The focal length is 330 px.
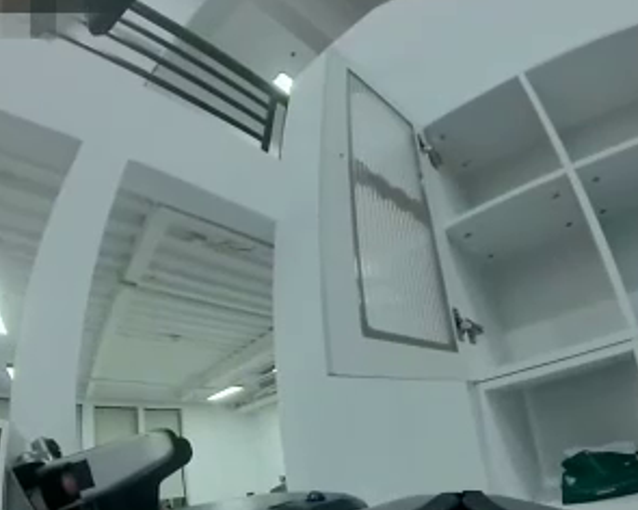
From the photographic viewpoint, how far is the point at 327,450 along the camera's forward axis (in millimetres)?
1044

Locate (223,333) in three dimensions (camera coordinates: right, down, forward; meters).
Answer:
(-1.075, 0.825, 3.758)

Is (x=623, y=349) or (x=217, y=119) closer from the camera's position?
(x=623, y=349)

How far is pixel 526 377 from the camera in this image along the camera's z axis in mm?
414

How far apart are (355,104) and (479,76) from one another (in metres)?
0.78

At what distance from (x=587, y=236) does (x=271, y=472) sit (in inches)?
259.66

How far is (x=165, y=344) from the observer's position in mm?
3881

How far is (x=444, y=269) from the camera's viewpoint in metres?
0.57

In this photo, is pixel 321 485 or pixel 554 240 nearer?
pixel 554 240

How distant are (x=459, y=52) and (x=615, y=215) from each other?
3.355 ft

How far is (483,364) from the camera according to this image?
1.702ft

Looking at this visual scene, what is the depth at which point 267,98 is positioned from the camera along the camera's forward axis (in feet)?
8.27

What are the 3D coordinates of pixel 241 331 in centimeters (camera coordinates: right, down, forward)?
(-87.3, 80.4, 372.4)

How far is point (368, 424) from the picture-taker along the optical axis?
0.93 m

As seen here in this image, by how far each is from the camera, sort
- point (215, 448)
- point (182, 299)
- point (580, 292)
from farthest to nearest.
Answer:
1. point (215, 448)
2. point (182, 299)
3. point (580, 292)

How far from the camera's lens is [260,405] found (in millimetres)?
6038

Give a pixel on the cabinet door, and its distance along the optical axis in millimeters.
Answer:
[396,238], 513 millimeters

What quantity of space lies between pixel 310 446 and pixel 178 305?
7.201 ft
